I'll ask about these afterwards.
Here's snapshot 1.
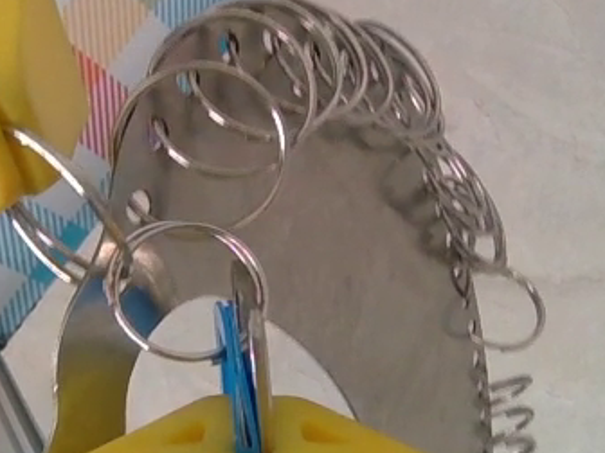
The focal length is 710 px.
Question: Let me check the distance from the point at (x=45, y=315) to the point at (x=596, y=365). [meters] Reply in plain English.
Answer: Straight line: 0.572 m.

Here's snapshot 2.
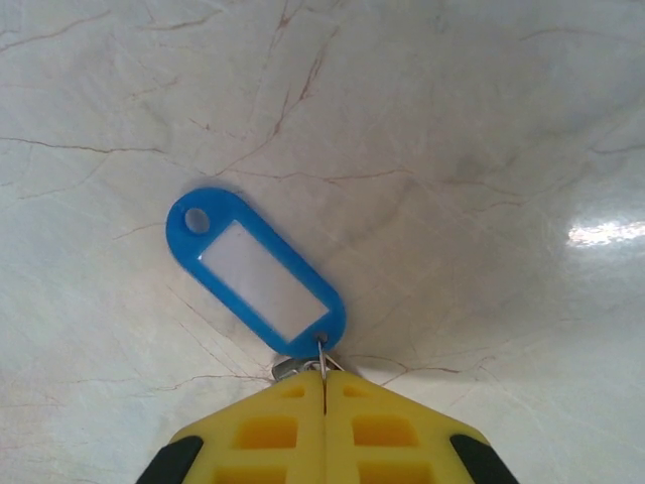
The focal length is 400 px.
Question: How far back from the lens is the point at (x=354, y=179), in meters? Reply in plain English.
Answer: Maybe 0.076 m.

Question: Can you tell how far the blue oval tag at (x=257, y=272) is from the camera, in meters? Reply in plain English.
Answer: 0.091 m or so.

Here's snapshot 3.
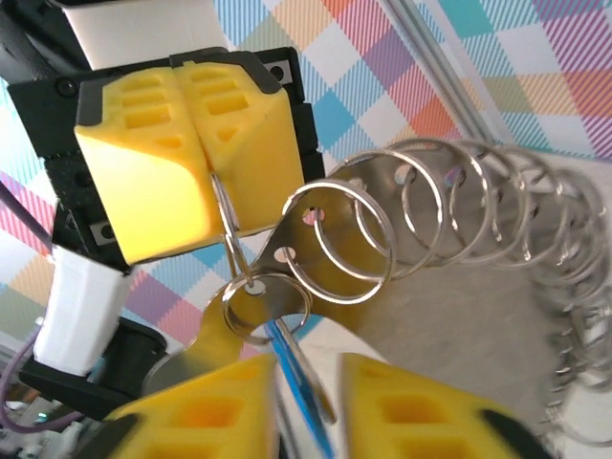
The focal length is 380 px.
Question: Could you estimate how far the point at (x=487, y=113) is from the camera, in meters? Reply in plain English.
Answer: 0.802 m or so.

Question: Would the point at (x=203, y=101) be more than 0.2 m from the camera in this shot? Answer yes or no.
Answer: No.

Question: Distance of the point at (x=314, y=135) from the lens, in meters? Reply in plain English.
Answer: That's 0.159 m.

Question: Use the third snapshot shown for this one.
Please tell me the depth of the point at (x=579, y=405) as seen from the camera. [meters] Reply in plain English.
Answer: The point at (x=579, y=405) sits about 0.427 m away.

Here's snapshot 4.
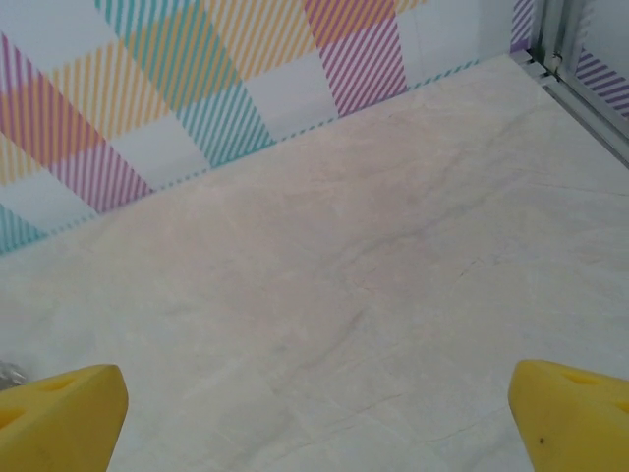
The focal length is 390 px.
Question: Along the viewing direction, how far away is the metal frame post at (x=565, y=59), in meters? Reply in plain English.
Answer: It's about 0.431 m away.

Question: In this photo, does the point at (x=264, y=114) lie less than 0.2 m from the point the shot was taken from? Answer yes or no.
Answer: No.

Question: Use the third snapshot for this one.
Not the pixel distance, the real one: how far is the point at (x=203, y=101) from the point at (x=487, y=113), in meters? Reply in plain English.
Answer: Approximately 0.856 m.

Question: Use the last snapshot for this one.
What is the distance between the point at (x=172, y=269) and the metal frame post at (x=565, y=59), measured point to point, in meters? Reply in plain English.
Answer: Around 0.493 m.

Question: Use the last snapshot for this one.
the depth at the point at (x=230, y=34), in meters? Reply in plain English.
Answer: It's roughly 0.384 m from the lens.

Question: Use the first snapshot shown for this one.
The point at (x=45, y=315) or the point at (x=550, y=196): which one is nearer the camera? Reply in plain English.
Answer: That's the point at (x=550, y=196).

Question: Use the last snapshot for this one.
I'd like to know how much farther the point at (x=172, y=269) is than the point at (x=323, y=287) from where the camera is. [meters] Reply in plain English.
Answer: That's about 0.070 m.

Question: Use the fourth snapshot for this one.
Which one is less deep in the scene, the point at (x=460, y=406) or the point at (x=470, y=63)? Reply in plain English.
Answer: Closer: the point at (x=460, y=406)

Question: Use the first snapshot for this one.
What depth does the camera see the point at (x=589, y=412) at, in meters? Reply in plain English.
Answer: That's 0.459 m.

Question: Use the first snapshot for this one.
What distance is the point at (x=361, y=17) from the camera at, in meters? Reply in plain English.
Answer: Roughly 0.714 m.

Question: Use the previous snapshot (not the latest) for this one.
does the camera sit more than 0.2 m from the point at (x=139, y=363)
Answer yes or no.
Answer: Yes.

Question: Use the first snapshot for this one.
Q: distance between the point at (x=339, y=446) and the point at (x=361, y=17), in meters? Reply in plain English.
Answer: They're about 0.680 m apart.

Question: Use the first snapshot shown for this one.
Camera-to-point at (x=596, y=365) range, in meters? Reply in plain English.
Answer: About 0.467 m from the camera.

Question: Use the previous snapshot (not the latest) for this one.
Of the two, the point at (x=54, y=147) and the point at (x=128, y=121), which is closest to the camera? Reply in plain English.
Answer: The point at (x=128, y=121) is closer to the camera.

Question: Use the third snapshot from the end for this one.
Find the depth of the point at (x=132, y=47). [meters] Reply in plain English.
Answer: It's roughly 0.075 m from the lens.

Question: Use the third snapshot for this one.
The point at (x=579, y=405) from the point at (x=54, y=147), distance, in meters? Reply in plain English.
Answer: 0.551 m

